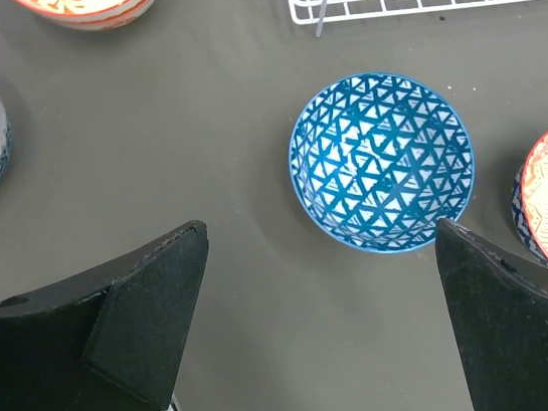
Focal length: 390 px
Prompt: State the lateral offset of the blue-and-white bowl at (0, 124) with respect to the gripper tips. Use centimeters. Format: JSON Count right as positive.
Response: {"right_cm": -20.5}

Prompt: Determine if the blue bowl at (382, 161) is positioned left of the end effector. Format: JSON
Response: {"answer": false}

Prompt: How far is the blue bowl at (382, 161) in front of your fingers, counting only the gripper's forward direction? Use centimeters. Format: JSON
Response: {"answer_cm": 11.8}

